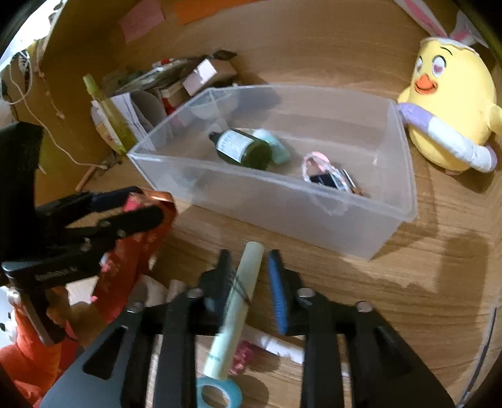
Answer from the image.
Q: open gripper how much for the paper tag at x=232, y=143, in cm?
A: It's about 2.7 centimetres across.
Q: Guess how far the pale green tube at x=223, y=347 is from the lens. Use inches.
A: Roughly 4.0 inches.
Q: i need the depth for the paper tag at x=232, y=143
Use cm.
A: Close to 19.5 centimetres.
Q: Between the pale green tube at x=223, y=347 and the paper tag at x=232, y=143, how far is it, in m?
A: About 0.183 metres.
